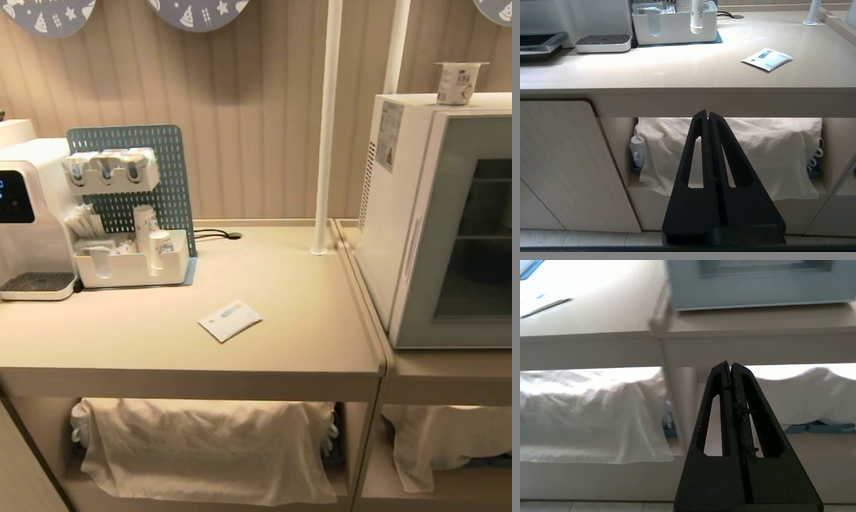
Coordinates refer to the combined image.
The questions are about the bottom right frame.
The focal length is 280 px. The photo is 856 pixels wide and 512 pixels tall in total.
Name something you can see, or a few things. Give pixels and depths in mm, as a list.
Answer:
- fridge (765,270): 536 mm

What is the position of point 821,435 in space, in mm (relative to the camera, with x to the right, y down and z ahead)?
(461, 171, 927)

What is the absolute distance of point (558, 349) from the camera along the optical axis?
0.642 meters

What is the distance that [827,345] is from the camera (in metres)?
0.562

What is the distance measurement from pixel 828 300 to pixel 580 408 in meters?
0.806

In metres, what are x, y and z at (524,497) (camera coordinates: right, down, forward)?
(-0.747, 0.509, 1.312)

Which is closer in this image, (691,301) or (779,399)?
(691,301)

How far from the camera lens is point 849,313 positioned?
555 millimetres

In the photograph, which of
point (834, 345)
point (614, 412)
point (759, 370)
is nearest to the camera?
point (834, 345)

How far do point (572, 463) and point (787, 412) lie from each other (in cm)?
78.0

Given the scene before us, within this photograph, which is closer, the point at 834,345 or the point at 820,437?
the point at 834,345

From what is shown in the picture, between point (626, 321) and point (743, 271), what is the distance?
26.9 centimetres

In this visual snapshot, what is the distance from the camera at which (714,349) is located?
1.975ft

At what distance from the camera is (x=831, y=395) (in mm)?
803

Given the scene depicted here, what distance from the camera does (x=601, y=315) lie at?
0.649m

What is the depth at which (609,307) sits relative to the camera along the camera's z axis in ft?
2.207

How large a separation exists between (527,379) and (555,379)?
0.346ft

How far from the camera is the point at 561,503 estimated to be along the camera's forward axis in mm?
1314
